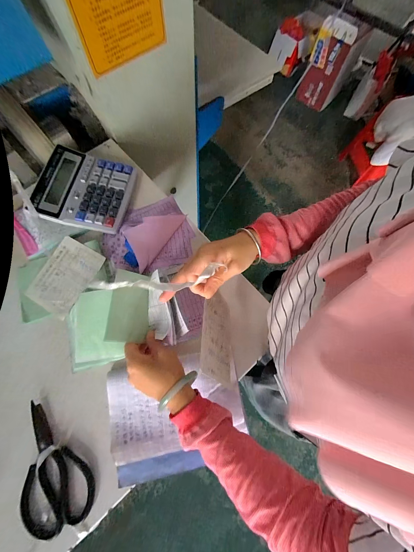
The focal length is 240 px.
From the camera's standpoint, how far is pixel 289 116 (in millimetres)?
1741

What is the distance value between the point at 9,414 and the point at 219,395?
1.080ft

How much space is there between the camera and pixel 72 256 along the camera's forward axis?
43.4cm

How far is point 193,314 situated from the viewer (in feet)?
1.372

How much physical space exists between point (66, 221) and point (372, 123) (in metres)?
1.985

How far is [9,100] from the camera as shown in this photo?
500mm

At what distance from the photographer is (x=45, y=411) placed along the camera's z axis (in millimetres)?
370

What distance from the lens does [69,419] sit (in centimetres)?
36.7

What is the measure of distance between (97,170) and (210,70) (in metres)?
0.730

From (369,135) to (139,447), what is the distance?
2.108m

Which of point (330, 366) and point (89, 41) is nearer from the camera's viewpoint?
point (330, 366)

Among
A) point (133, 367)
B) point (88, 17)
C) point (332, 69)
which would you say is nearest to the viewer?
point (133, 367)

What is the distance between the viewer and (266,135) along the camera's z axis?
163.2 centimetres

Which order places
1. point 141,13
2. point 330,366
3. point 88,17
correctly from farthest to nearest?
point 141,13 > point 88,17 > point 330,366

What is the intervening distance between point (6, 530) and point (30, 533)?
4.0 centimetres

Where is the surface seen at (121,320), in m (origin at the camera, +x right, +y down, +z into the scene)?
(-0.126, 0.066, 0.347)

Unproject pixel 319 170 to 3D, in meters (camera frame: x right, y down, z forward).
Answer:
(0.781, -0.733, 1.635)

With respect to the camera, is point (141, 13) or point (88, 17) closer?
point (88, 17)

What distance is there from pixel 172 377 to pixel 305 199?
1.602m

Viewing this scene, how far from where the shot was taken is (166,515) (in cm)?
106.2

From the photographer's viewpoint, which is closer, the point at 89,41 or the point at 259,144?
the point at 89,41

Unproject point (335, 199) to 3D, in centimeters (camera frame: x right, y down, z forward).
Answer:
(19.1, -11.4, 34.9)

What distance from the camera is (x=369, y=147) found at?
64.56 inches
